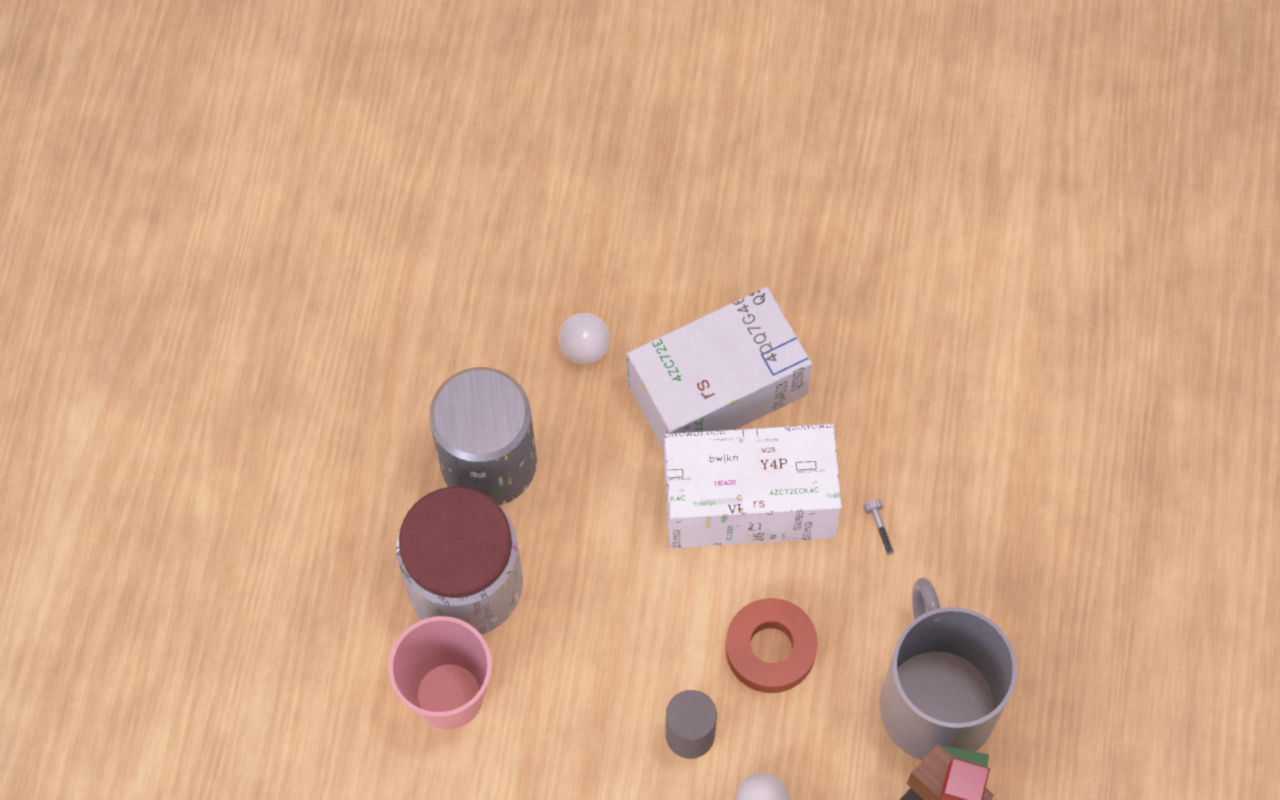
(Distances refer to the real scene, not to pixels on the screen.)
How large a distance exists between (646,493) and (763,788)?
25.4 cm

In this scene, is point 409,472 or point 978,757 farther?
point 409,472

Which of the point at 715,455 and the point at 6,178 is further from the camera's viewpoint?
the point at 6,178

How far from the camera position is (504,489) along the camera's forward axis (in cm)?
187.9

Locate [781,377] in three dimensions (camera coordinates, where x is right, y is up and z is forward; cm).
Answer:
(10.6, 1.7, 187.9)

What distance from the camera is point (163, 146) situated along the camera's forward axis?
79.74 inches

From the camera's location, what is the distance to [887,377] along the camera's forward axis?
6.394 ft

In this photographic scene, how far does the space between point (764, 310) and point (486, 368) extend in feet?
0.723

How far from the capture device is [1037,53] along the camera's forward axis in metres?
2.052

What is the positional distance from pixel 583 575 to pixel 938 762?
0.328 m

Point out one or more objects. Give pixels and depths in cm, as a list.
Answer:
- box (720, 369): 188.1 cm

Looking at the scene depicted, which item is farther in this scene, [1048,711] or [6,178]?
[6,178]

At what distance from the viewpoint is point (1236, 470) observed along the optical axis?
191.9 cm

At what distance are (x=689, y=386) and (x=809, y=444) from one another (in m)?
0.101

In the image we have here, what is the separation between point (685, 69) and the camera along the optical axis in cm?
204.8

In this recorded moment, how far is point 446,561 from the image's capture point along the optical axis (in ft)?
5.847

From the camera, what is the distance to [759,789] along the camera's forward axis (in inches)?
70.62

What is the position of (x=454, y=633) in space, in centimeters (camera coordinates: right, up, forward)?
(-13.4, -16.9, 181.1)
